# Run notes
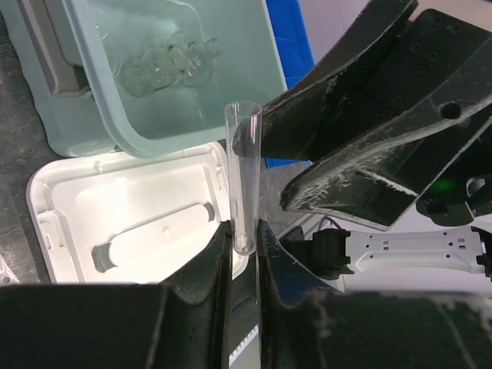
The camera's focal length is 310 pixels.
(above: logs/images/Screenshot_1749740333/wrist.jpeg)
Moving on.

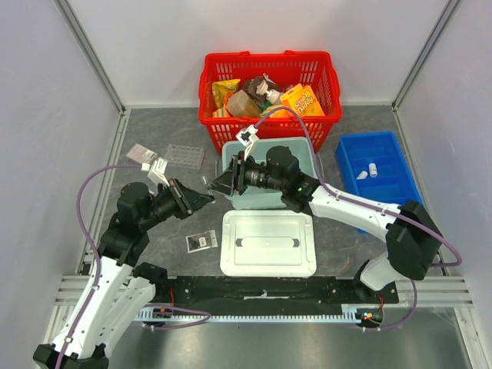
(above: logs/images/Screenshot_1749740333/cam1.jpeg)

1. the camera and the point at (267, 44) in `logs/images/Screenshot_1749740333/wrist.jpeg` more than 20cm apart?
Yes
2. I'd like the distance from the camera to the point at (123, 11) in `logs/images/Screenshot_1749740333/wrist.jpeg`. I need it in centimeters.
Roughly 39.3cm
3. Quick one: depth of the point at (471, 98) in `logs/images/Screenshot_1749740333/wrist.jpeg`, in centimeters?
Roughly 12.7cm
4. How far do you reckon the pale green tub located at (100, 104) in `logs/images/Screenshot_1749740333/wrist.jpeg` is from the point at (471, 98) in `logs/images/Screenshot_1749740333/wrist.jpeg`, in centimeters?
Roughly 20.7cm
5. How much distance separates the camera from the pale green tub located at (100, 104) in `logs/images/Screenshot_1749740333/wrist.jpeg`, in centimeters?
Roughly 20.8cm
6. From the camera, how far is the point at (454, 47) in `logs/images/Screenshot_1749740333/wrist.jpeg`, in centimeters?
Roughly 15.1cm
